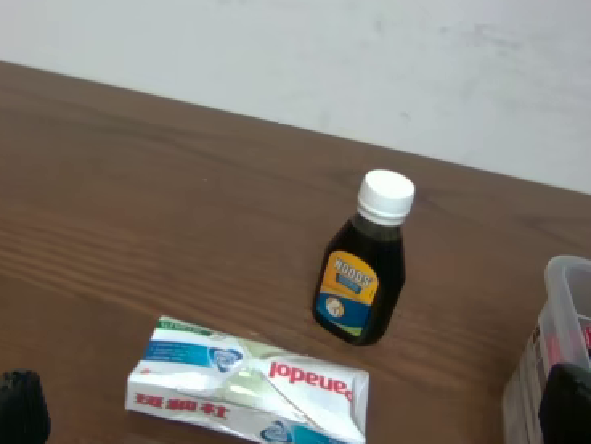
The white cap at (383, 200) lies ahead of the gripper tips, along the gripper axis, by 7.5 in.
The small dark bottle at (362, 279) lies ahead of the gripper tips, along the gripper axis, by 7.6 in.
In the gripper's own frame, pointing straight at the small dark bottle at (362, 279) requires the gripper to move down.
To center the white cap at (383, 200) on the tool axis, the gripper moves 2.2 in to the right and 2.0 in down.
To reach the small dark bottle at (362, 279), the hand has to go right.
